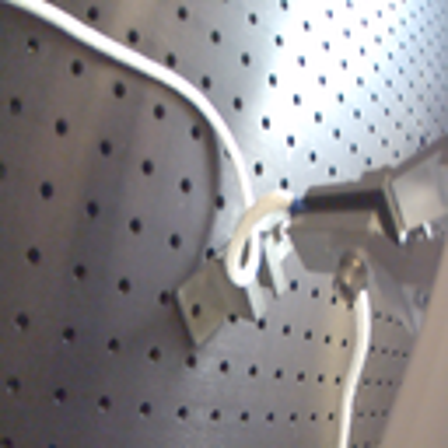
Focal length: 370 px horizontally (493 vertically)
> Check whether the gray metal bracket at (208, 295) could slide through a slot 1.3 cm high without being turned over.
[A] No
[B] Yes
A
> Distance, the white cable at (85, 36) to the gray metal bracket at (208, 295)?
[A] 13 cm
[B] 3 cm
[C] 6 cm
A
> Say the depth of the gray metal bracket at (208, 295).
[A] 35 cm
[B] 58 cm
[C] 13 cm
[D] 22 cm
D
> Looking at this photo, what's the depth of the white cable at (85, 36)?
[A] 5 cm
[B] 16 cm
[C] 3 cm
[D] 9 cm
B
